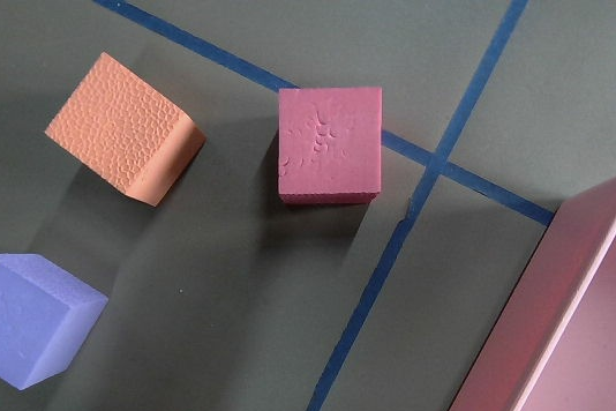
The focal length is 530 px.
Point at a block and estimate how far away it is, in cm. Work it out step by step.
Location: (117, 124)
Endpoints: (73, 92), (180, 173)
Apparent span = √((180 − 73)² + (173 − 92)²) = 134 px
Physical span ≈ 7.9 cm
Distance from the camera = focal length × physical span ÷ apparent span = 530 × 7.9 ÷ 134 = 31.2 cm
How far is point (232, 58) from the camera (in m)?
0.367
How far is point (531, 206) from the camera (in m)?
0.364
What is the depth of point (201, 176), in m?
0.370
